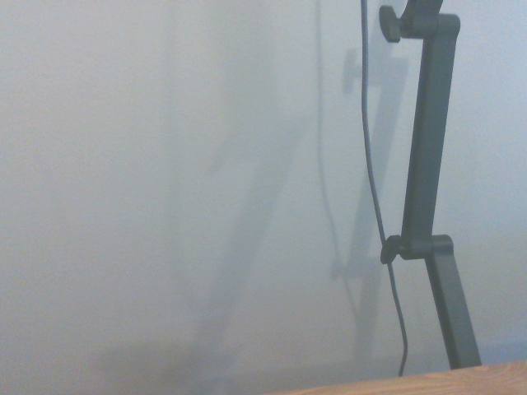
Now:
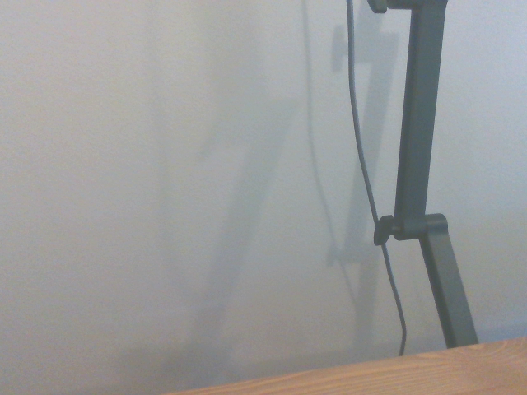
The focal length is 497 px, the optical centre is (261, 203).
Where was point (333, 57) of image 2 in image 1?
[344, 79]
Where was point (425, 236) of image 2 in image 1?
[431, 256]
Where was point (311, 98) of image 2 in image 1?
[322, 118]
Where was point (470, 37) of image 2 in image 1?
[478, 63]
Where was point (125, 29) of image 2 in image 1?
[145, 47]
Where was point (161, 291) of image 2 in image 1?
[168, 302]
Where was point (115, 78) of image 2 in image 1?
[133, 94]
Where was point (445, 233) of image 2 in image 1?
[450, 254]
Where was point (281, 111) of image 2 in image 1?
[292, 130]
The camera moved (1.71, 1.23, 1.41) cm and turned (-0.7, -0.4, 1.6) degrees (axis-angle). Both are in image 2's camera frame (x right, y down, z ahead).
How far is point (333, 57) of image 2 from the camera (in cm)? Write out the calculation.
In image 1: (344, 79)
Lens distortion: small
With the camera's turn undone = (344, 79) rotated by (0.7, 0.4, -1.6) degrees = (344, 70)
Parallax in y = 70 − 57 = 13 px
Pixels from centre = 70 − 203 = -133 px
Depth = (focal length × move down − pixels from centre × move ahead) ÷ parallax = (497 × 1.23 − (-133) × 1.41) ÷ 13 = (611.31 − (-187.53)) ÷ 13 = 798.84 ÷ 13 = 61.4 cm
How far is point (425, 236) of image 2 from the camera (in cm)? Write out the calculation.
In image 1: (431, 256)
Lens distortion: small
With the camera's turn undone = (431, 256) rotated by (0.7, 0.4, -1.6) degrees = (436, 245)
Parallax in x = 436 − 425 = 11 px
Pixels from centre = 436 − 261 = 175 px
Depth = (focal length × move right − pixels from centre × move ahead) ÷ parallax = (497 × 1.71 − 175 × 1.41) ÷ 11 = (849.87 − 246.75) ÷ 11 = 603.12 ÷ 11 = 54.8 cm
